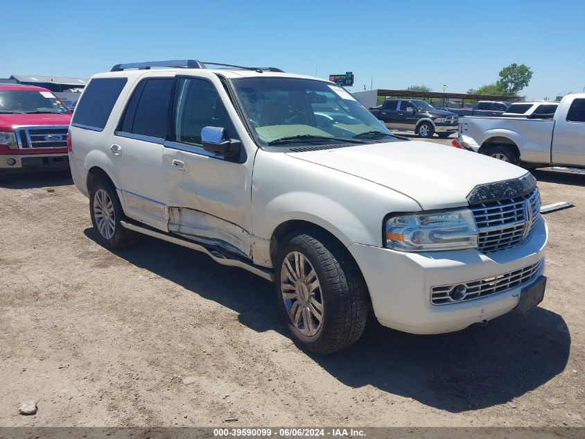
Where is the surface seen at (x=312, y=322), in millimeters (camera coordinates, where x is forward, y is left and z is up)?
(3453, -144, -725)

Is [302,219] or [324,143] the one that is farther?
[324,143]

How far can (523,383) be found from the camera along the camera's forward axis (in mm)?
3188

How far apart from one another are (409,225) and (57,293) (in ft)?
11.2

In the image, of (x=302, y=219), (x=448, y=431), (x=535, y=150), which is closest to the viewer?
(x=448, y=431)

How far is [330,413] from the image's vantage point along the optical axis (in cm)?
290

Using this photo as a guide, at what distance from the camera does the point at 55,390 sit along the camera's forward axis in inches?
123

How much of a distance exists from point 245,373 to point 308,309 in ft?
1.99

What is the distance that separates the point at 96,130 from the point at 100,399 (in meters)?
3.52

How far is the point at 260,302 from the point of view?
4.41 meters

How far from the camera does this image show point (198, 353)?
3.57 m

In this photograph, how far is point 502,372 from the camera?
3321 millimetres

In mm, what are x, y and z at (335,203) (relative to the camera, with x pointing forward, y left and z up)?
(3187, -276, 103)

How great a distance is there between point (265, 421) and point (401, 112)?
76.8 feet

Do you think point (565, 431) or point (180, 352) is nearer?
point (565, 431)

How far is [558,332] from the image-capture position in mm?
3877

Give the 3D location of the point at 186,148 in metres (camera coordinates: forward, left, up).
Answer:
(4.40, 0.95, 0.64)

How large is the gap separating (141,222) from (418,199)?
3.32 m

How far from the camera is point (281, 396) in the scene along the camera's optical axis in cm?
307

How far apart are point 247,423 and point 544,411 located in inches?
68.8

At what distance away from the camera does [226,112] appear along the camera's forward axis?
4.05 metres

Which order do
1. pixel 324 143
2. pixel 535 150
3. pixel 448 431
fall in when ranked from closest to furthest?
1. pixel 448 431
2. pixel 324 143
3. pixel 535 150

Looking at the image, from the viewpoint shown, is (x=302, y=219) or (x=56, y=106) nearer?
(x=302, y=219)
